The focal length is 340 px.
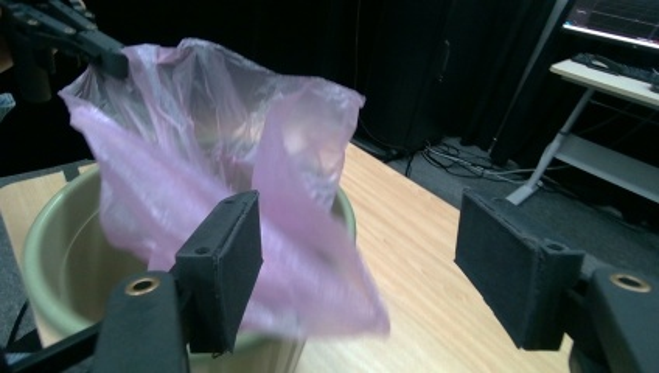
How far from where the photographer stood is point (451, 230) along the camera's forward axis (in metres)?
0.58

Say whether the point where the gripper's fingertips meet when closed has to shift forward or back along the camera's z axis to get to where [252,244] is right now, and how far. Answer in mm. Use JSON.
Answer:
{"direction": "back", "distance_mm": 20}

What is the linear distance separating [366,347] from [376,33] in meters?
1.56

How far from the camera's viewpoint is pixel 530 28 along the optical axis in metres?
1.84

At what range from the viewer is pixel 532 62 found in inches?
74.47

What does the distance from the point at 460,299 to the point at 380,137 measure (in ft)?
4.93

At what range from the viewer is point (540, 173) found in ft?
6.13

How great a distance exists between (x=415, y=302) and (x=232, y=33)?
1397 mm

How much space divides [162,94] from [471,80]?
2.13 meters

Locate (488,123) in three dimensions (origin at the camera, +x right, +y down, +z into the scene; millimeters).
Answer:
(1048, -412, 2207)

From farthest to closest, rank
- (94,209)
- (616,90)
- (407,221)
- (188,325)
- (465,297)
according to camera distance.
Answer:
(616,90), (407,221), (465,297), (94,209), (188,325)

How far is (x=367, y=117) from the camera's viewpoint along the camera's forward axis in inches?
73.41

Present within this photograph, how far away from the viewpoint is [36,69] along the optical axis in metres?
0.31

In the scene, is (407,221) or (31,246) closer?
(31,246)

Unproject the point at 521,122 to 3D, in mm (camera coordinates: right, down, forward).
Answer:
(1138, -381, 1987)

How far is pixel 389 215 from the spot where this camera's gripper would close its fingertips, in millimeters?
486

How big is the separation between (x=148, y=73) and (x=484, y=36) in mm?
2036

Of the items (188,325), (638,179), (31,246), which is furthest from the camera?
(638,179)

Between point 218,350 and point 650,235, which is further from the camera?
point 650,235

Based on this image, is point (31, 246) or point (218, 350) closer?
point (218, 350)

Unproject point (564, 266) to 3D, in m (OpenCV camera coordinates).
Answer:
(0.047, 0.016, 0.066)

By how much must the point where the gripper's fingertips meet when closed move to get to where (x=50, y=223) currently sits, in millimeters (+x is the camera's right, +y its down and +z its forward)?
(-191, 17, 107)

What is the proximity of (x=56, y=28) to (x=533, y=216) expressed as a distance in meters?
2.02

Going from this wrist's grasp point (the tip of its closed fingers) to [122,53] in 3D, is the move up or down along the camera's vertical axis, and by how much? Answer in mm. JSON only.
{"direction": "up", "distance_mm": 114}

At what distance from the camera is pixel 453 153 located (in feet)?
7.24

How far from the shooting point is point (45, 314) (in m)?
0.17

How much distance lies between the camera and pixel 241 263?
0.08 m
